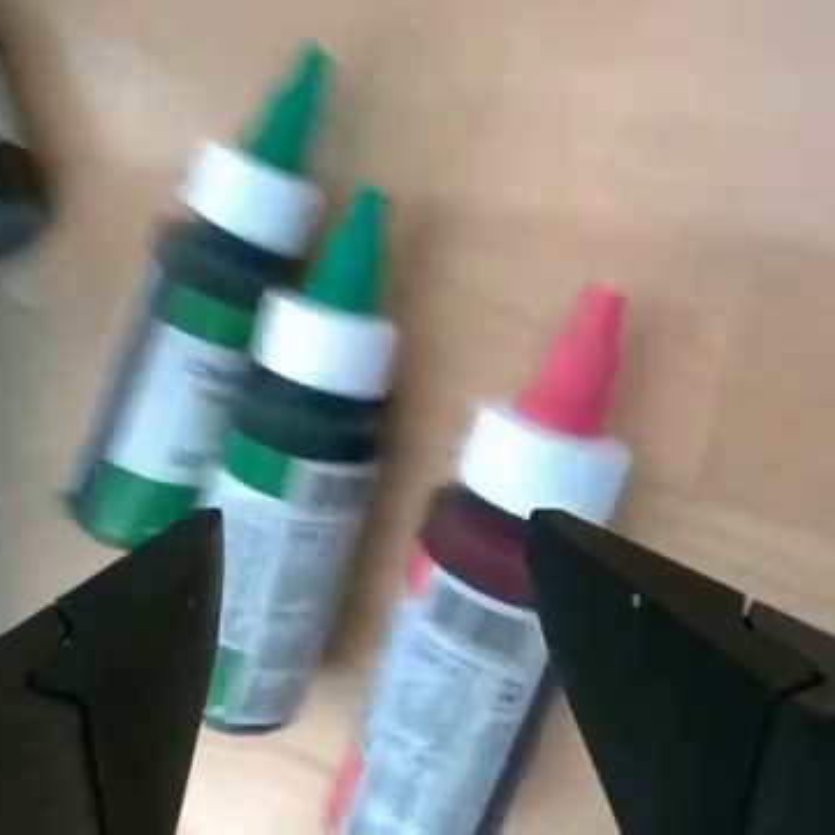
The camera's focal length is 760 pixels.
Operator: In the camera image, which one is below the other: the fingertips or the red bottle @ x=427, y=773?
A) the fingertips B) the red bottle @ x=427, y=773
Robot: B
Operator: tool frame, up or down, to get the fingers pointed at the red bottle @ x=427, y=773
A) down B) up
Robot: A
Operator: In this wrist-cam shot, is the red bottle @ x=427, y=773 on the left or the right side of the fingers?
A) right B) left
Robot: A
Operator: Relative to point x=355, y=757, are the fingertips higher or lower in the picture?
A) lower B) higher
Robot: B
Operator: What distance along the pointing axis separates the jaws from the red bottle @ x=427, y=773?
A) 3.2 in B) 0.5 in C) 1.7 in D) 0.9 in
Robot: B
